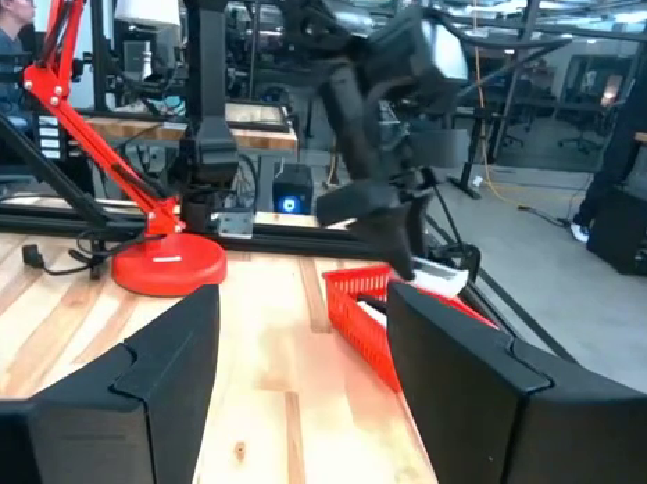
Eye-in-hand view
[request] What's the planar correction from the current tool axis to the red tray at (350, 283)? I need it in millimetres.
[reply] Move the gripper 80 millimetres to the right and 178 millimetres down.
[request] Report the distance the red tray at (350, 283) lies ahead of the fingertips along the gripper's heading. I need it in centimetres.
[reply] Something like 36.0 centimetres.
